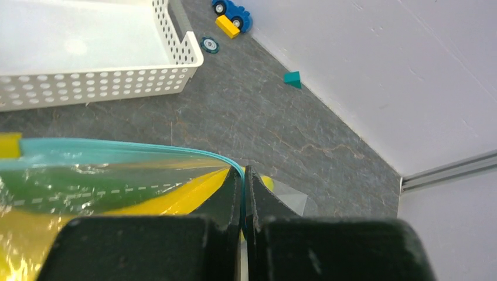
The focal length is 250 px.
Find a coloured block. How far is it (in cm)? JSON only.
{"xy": [223, 23], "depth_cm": 53.1}
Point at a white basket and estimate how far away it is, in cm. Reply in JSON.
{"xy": [90, 51], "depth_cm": 37.8}
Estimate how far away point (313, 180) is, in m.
0.485
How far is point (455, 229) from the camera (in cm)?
48.5
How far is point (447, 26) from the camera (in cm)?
42.4
